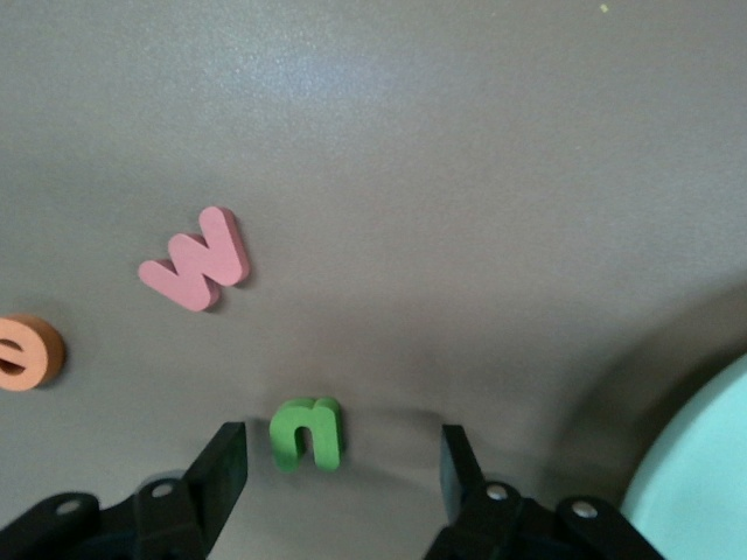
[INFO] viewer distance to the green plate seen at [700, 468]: 6 in
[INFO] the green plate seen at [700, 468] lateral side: right
